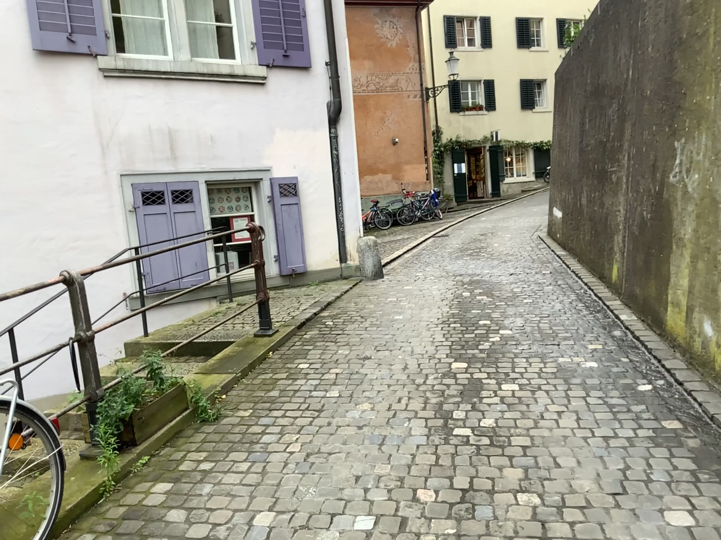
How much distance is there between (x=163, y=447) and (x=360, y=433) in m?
1.04

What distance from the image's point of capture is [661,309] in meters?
4.28

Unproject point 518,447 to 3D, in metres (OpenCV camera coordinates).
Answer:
(0.78, 0.85, 2.84)

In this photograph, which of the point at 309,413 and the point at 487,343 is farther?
the point at 487,343

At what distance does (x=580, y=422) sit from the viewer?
3055 millimetres

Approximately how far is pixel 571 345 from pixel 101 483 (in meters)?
3.12

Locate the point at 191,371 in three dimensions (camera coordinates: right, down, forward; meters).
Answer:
(-1.06, 0.66, 3.88)

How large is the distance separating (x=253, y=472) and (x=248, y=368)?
1.49m

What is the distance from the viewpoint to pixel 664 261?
4270 millimetres

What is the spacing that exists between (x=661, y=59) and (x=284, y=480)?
4.14 metres

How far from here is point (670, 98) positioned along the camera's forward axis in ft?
14.2

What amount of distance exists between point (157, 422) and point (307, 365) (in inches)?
49.8

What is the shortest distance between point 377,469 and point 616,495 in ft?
3.33

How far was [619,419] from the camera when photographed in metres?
3.06

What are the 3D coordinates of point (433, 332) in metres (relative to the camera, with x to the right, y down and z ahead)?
(0.65, 0.50, 4.83)

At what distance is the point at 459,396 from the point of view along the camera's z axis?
11.5 ft

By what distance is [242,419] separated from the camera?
11.2 feet

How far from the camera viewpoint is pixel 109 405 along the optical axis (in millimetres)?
2949

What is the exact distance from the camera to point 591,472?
8.43 feet
